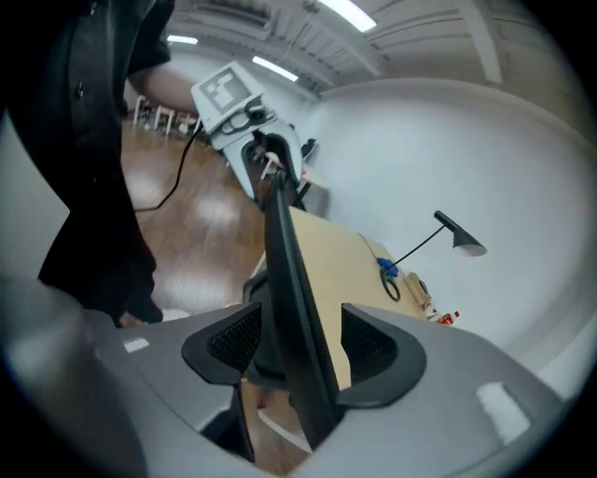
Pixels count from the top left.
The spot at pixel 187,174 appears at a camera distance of 158.8 cm.
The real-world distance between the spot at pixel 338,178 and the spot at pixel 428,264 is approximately 161.3 cm.
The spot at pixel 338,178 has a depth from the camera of 198.5 cm.
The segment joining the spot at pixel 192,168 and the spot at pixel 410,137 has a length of 289.1 cm.
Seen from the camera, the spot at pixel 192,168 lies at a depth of 173.6 cm.
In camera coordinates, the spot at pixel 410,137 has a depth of 106.9 cm.
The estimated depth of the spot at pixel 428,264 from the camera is 85.3 cm.
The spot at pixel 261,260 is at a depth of 94.2 cm.
